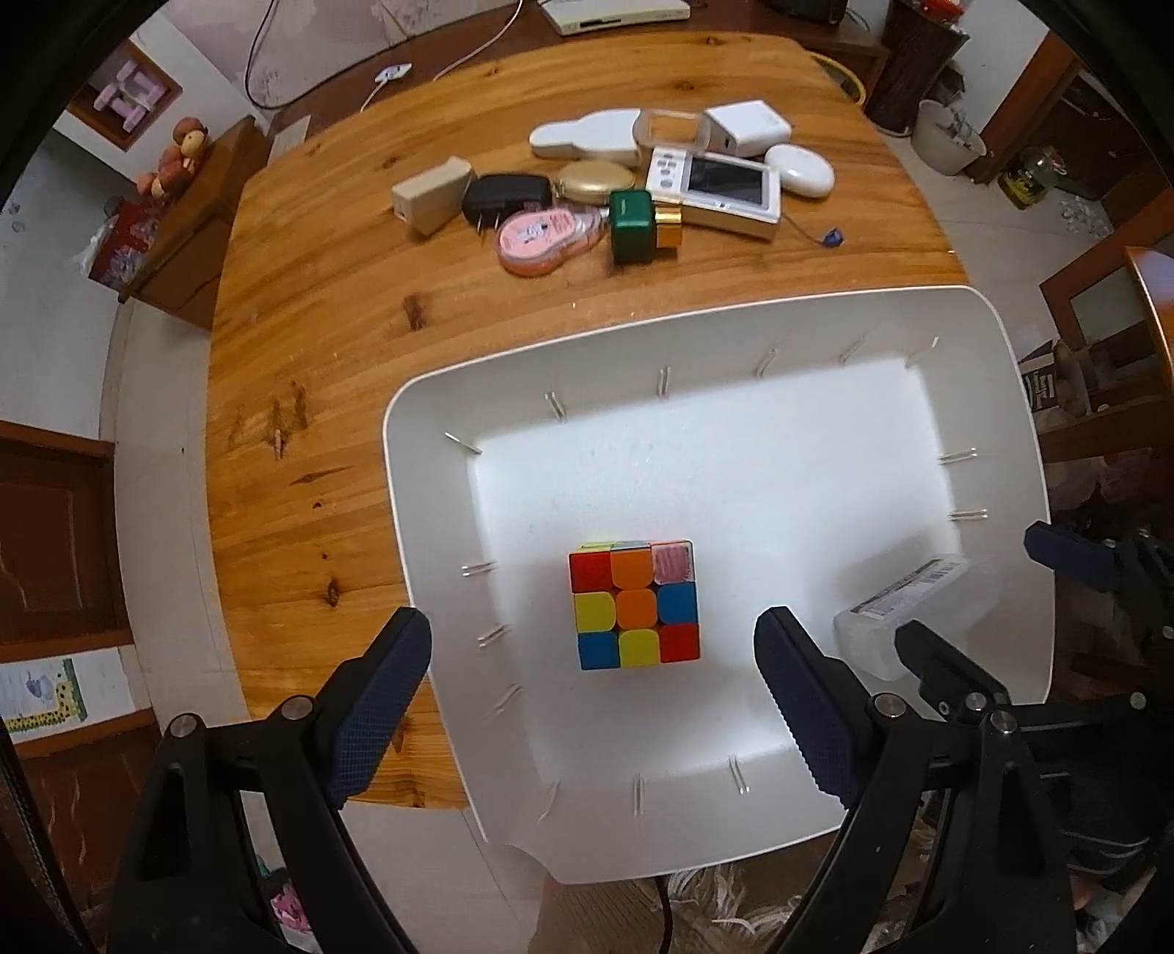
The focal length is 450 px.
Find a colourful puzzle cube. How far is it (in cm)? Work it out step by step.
Pixel: (633, 591)
Opposite edges: (574, 608), (696, 598)
Span in pixels = sqrt((696 - 574)^2 + (608 - 598)^2) = 122 px
True span: about 5.2 cm
Distance from the camera = focal length * true span / span in pixels = 450 * 5.2 / 122 = 19.2 cm
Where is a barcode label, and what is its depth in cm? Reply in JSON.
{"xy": [907, 591], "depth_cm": 19.1}
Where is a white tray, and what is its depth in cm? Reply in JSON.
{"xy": [808, 488], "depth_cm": 23.2}
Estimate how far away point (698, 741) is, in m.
0.226
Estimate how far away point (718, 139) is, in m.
0.242
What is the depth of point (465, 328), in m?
0.262
